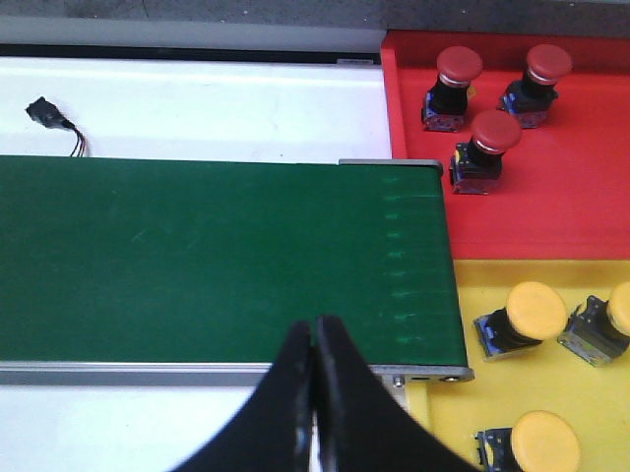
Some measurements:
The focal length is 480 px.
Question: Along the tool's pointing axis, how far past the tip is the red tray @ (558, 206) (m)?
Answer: The remaining forward travel before the fingers are even with the red tray @ (558, 206) is 0.312 meters.

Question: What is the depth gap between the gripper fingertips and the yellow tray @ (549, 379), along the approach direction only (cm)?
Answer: To be level with the yellow tray @ (549, 379), the gripper must still advance 20.1 centimeters.

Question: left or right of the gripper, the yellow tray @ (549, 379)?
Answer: In the photo, the yellow tray @ (549, 379) is found to the right of the gripper.

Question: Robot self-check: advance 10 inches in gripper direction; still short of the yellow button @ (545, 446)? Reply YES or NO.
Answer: NO

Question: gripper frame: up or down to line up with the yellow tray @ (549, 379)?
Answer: In the tool frame, pointing straight at the yellow tray @ (549, 379) requires the gripper to move down.

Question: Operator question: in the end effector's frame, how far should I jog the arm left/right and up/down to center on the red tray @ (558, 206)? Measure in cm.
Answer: The sideways and vertical offset from the gripper's axis to the red tray @ (558, 206) is 21.2 centimeters right and 6.4 centimeters down.

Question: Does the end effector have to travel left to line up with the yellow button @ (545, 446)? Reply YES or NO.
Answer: NO

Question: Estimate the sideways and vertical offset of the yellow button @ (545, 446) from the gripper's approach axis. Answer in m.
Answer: The in-plane displacement from the gripper axis to the yellow button @ (545, 446) amounts to 0.125 meters right and 0.138 meters down.

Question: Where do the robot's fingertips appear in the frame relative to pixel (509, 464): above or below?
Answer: The robot's fingertips appear above pixel (509, 464) in the frame.

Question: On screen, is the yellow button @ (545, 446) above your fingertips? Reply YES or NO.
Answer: NO.

